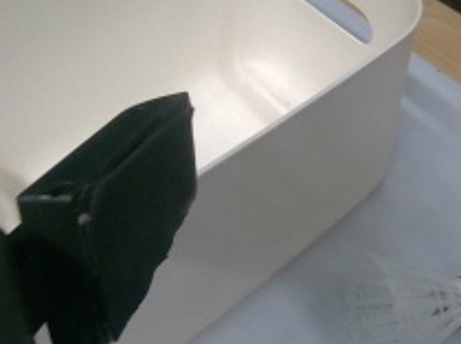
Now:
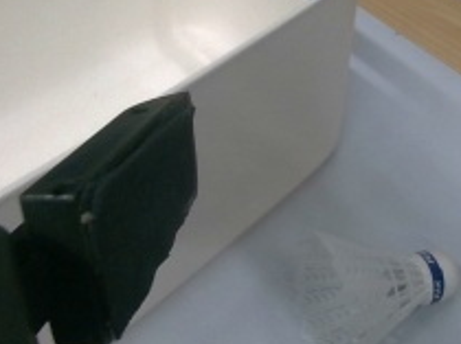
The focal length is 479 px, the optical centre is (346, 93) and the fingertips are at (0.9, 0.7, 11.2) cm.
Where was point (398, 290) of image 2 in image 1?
[443, 310]
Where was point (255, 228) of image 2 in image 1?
[310, 250]
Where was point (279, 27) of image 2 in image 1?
[350, 76]
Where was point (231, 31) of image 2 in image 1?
[289, 68]
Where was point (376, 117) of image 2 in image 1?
[420, 150]
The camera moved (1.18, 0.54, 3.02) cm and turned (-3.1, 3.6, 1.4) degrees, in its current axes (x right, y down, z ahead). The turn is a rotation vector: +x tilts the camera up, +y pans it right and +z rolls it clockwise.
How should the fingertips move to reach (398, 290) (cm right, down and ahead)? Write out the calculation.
In image 1: (443, 310)
Lens distortion: small
With the camera's turn undone = (443, 310) rotated by (3.1, -3.6, -1.4) degrees = (415, 275)
Disparity in x = 415 − 398 = 17 px
Pixels from centre = 415 − 346 = 69 px
Depth = (focal length × move right − pixels from centre × move ahead) ÷ disparity = (479 × 1.18 − 69 × 3.02) ÷ 17 = (565.22 − 208.38) ÷ 17 = 356.84 ÷ 17 = 21.0 cm
Right of the camera = (x − centre x) × depth ÷ focal length = (398 − 346) × 21.0 ÷ 479 = 2.3 cm
Down from the camera = (y − centre y) × depth ÷ focal length = (290 − 93) × 21.0 ÷ 479 = 8.6 cm
Offset = (right, down, depth) − fingertips = (2.3, 8.6, 21.0) − (0.9, 0.7, 11.2) = (1.4, 7.9, 9.8) cm
Between the fingers? no
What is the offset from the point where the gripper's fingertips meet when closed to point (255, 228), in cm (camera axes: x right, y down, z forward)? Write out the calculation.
In image 1: (310, 250)
Lens distortion: small
With the camera's turn undone = (310, 250) rotated by (3.1, -3.6, -1.4) degrees = (284, 224)
Disparity in x = 284 − 255 = 29 px
Pixels from centre = 284 − 346 = -62 px
Depth = (focal length × move right − pixels from centre × move ahead) ÷ disparity = (479 × 1.18 − (-62) × 3.02) ÷ 29 = (565.22 − (-187.24)) ÷ 29 = 752.46 ÷ 29 = 25.9 cm
Right of the camera = (x − centre x) × depth ÷ focal length = (255 − 346) × 25.9 ÷ 479 = -4.9 cm
Down from the camera = (y − centre y) × depth ÷ focal length = (228 − 93) × 25.9 ÷ 479 = 7.3 cm
Offset = (right, down, depth) − fingertips = (-4.9, 7.3, 25.9) − (0.9, 0.7, 11.2) = (-5.8, 6.6, 14.7) cm
Between the fingers? no
